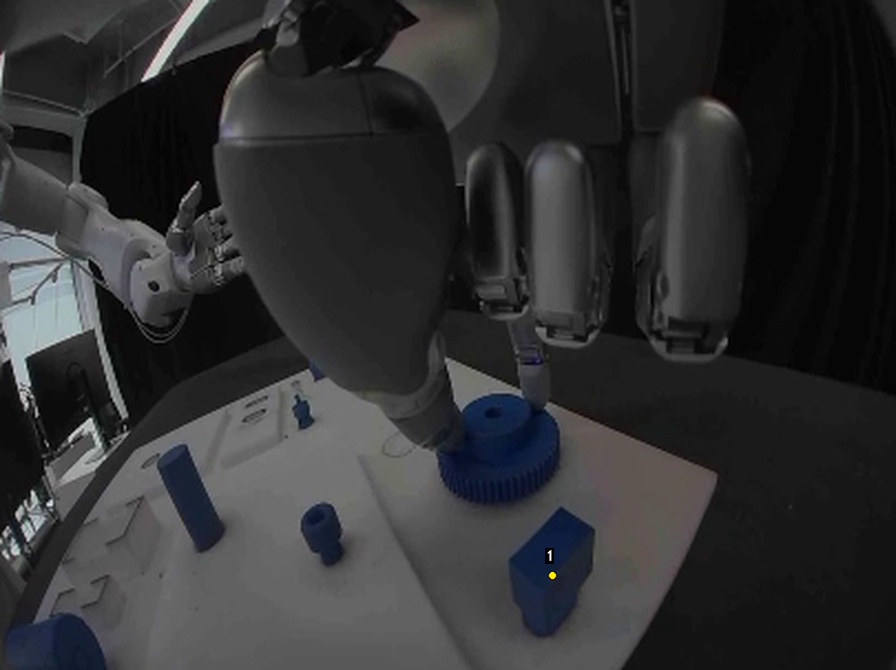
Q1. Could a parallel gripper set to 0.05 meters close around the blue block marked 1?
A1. Yes

